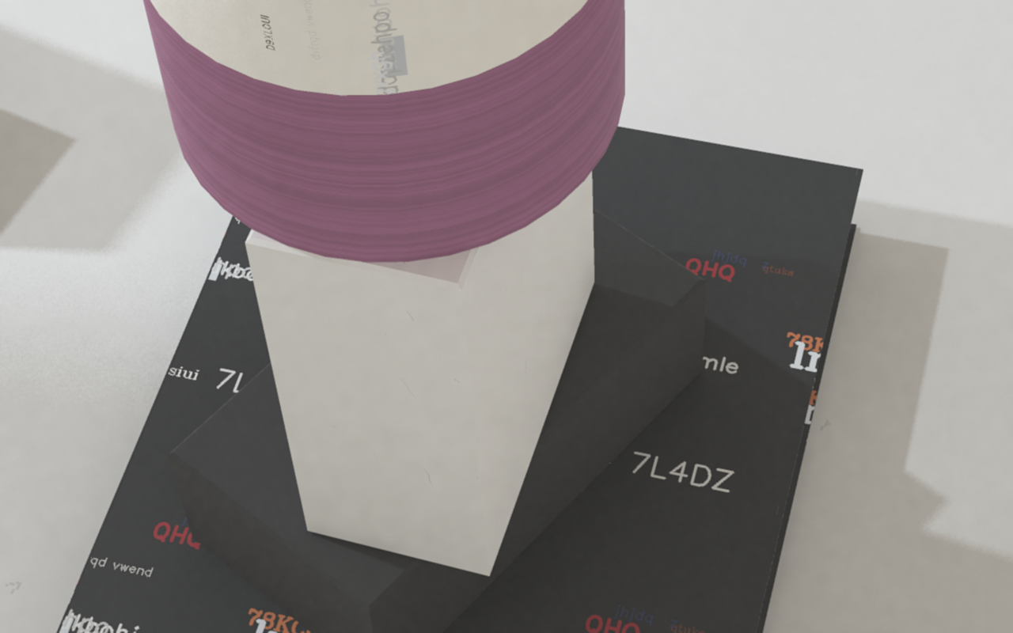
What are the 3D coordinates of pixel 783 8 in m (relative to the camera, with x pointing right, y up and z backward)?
(0.070, 0.078, -0.600)

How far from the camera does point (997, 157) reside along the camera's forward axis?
1.867ft

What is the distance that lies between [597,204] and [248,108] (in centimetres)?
19.6

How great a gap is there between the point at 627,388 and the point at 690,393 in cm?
2.9

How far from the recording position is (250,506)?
45.6 cm

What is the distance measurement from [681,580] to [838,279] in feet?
0.330

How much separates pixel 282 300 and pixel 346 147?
4.5 cm

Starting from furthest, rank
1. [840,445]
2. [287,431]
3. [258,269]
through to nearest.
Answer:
[840,445]
[287,431]
[258,269]

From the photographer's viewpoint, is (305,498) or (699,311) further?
(699,311)

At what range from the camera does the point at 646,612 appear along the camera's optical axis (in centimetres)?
47.7

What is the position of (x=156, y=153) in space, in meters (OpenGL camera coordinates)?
(-0.086, 0.040, -0.581)

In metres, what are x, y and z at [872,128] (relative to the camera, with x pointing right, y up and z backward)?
(0.089, 0.046, -0.576)

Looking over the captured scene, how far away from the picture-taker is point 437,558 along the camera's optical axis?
1.458 feet

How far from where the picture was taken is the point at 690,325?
490 mm

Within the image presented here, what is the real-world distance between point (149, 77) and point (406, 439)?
213 millimetres

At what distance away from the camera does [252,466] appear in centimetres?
46.1

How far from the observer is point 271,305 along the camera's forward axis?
39.1 cm

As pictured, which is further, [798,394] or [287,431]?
[798,394]

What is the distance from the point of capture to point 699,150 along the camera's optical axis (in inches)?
21.51

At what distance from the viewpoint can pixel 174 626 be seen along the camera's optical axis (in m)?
0.480

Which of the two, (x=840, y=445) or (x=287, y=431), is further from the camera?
(x=840, y=445)

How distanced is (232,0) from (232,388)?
192 millimetres

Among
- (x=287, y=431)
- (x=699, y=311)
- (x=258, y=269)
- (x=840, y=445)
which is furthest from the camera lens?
(x=840, y=445)
